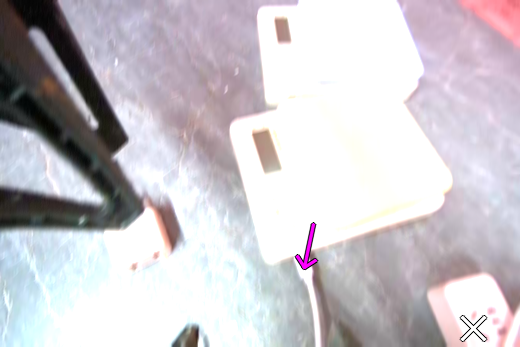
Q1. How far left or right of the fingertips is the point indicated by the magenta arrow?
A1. 34 mm to the right

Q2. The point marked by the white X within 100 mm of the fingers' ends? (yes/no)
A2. no

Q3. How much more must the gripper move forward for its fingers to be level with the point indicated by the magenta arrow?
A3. 100 mm

